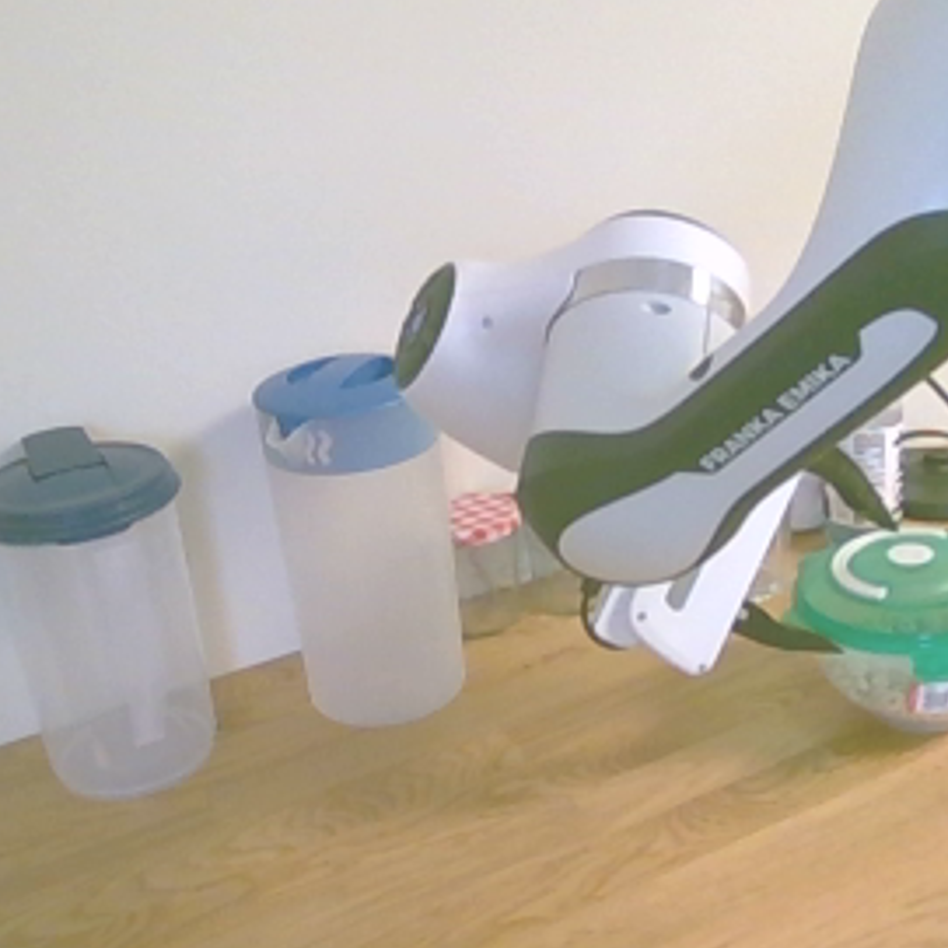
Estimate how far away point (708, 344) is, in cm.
62.1
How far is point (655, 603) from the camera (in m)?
0.779
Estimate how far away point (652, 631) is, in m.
0.781
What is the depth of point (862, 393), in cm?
52.6
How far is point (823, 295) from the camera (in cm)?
49.8
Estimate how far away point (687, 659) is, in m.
0.797
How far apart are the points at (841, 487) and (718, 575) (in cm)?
10.4
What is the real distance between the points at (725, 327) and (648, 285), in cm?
4.1
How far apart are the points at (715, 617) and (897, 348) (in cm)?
32.2
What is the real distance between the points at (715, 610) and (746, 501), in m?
0.228
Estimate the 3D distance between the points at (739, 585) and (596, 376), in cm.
23.8
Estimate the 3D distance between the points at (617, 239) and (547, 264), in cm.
3.8
